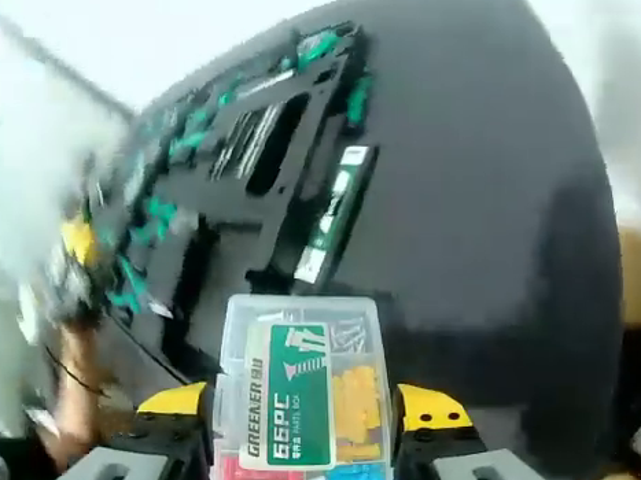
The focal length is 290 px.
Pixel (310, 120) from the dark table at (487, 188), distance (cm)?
Somewhere around 13.2 centimeters.
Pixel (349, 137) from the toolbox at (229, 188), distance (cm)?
Somewhere around 10.1 centimeters.
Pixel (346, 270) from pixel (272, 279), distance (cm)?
Somewhere around 4.3 centimeters.
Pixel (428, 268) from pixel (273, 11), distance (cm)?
Somewhere around 64.0 centimeters.
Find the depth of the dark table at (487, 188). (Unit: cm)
Its depth is about 14.1 centimeters.
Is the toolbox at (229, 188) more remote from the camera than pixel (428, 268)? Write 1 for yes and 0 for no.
1
